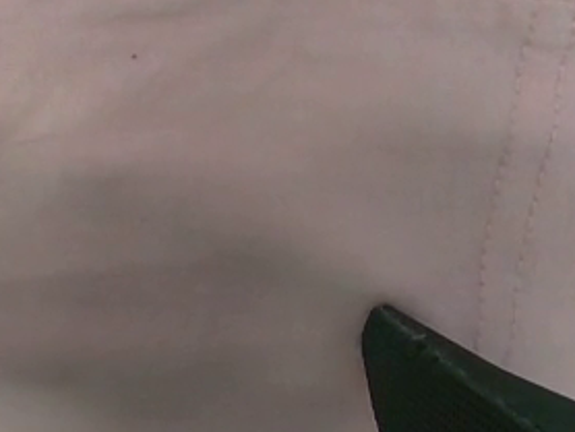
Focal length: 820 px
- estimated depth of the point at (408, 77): 146 mm.
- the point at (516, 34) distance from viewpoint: 146 mm.
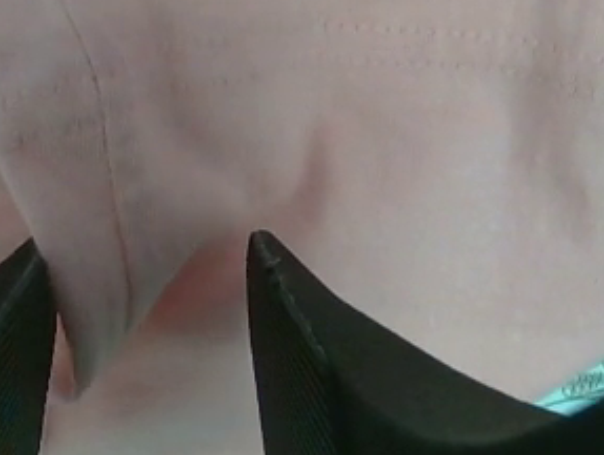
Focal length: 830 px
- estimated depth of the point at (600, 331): 190 mm.
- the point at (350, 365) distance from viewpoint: 89 mm.
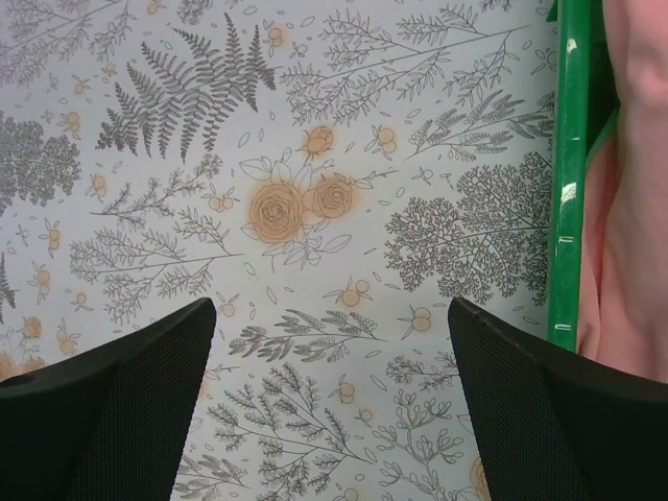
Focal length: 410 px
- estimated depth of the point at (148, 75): 310 mm.
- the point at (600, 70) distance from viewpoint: 201 mm.
